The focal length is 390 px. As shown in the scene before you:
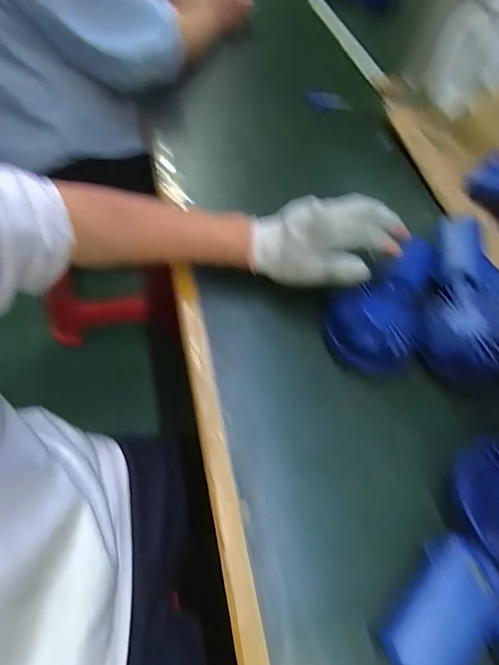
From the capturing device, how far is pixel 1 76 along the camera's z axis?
0.60 m

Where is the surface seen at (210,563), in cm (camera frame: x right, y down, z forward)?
(-4.9, 28.1, 49.2)

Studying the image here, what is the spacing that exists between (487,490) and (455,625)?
0.09 m

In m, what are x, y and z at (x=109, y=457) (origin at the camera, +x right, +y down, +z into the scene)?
(-0.161, 0.142, 0.453)

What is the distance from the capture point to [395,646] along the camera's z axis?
26.0 centimetres

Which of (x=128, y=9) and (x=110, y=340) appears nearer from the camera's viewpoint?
(x=128, y=9)

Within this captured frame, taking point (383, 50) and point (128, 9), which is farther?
point (383, 50)

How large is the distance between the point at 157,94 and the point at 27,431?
58.0cm

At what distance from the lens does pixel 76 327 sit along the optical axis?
1.07m

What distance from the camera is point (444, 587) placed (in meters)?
0.28

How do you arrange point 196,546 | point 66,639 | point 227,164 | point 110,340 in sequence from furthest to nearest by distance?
point 110,340 > point 227,164 > point 196,546 > point 66,639

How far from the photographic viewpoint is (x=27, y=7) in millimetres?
523

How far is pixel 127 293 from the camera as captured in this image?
41.54 inches

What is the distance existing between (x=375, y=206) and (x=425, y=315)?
120 millimetres

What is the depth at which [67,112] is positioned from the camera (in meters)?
0.65

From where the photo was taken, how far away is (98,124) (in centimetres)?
67.6

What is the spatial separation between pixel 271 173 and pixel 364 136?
8.28 inches

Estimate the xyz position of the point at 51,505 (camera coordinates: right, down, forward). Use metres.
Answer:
(-0.172, 0.150, 0.344)

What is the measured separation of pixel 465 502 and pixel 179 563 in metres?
0.35

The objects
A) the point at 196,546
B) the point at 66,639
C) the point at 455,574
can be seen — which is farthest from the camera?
the point at 196,546

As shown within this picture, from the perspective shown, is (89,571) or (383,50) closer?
(89,571)

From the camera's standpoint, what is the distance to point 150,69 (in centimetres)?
59.4

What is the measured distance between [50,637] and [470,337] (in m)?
0.42
